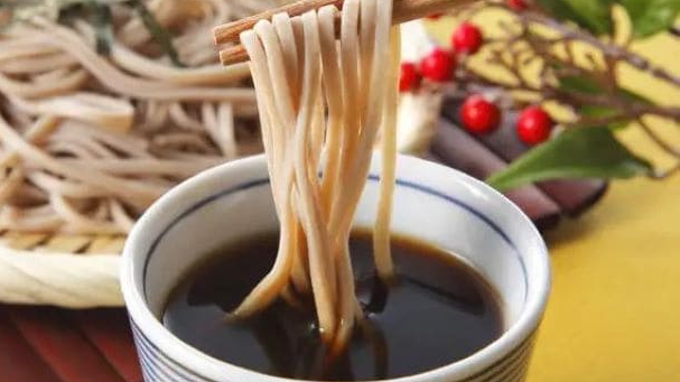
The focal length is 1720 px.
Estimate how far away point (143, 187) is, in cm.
47.1
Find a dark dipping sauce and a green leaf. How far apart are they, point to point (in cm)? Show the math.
Dark dipping sauce: at (375, 352), depth ≈ 34.6 cm
Green leaf: at (573, 159), depth ≈ 44.3 cm
Offset across the image ≈ 7.1 cm
Depth offset = 44.3 - 34.6 = 9.7 cm
Total distance = √(offset across the image² + depth offset²) = √(7.1² + 9.7²) = 12.0 cm
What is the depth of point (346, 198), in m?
0.340
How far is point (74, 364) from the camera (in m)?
0.424
